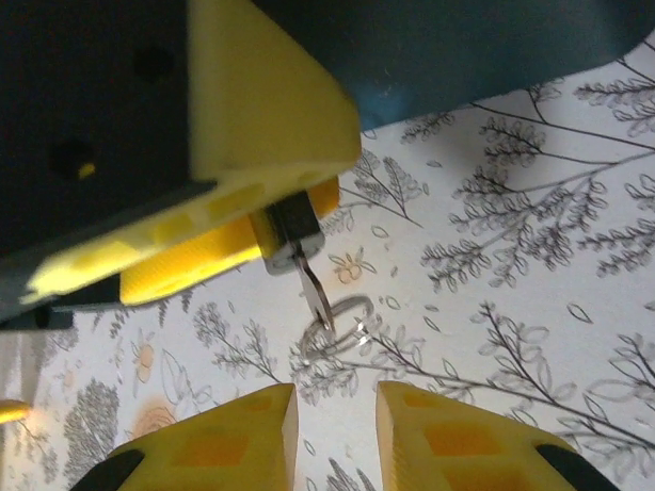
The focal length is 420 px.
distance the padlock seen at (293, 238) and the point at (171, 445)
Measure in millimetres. Close to 42 mm.
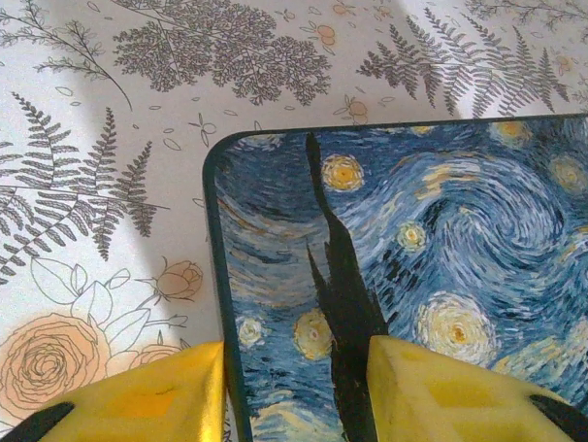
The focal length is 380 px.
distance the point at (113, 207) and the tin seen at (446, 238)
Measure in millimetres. Close to 141 mm.
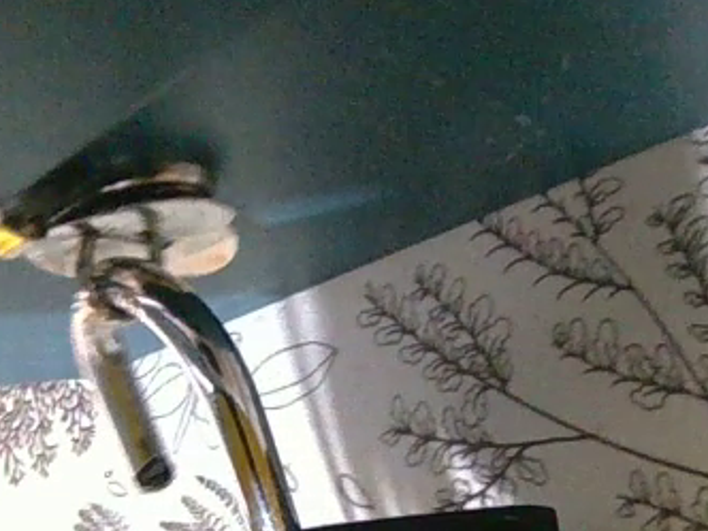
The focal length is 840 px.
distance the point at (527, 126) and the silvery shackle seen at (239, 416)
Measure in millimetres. Close to 41 mm.
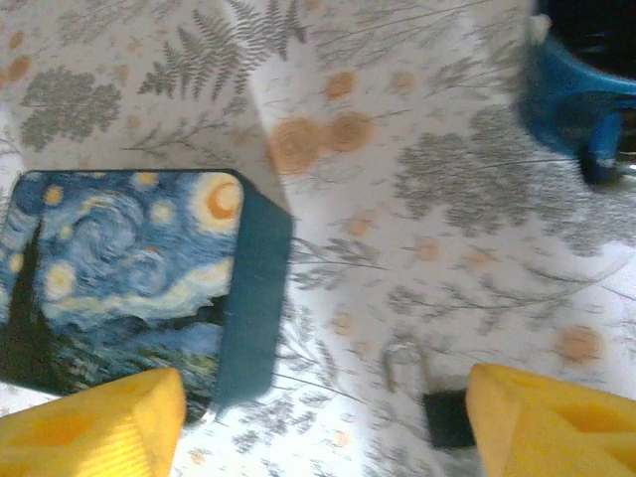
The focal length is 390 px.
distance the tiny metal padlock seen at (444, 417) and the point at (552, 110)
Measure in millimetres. Close to 167 mm.
